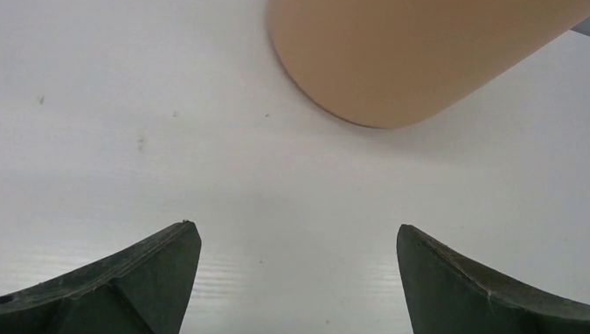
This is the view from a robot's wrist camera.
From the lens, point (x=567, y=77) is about 50.3 centimetres away.
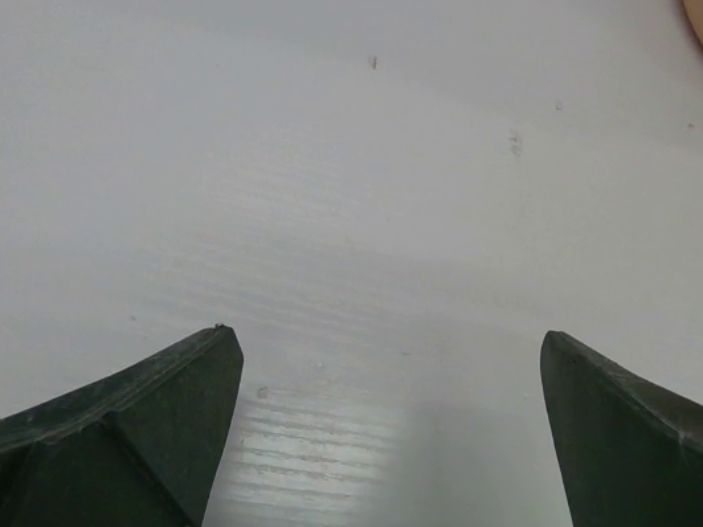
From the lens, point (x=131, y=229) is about 21.2 centimetres away.
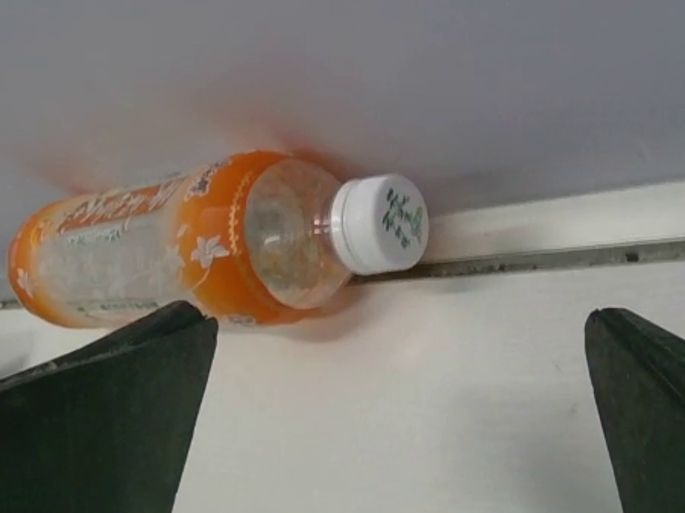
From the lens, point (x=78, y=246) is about 27.9 centimetres away.
